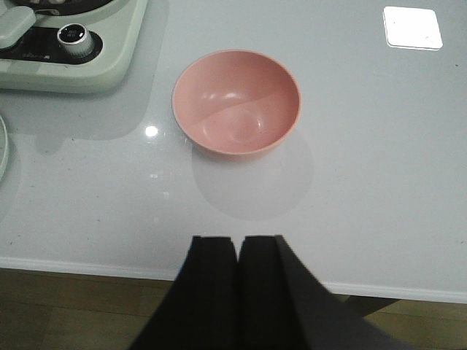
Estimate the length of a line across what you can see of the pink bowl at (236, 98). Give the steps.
Physical span ≈ 13.5 cm
Edges: (172, 102), (299, 102)
Span in pixels = 299 − 172 = 127 px
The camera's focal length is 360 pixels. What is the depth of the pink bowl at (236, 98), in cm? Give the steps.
Distance = focal length × physical span ÷ span in pixels = 360 × 13.5 ÷ 127 = 38.3 cm
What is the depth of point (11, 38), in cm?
35.9
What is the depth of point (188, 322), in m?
0.07
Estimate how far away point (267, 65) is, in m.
0.40
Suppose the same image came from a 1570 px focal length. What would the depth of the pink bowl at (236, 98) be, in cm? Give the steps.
Distance = focal length × physical span ÷ span in pixels = 1570 × 13.5 ÷ 127 = 166.9 cm
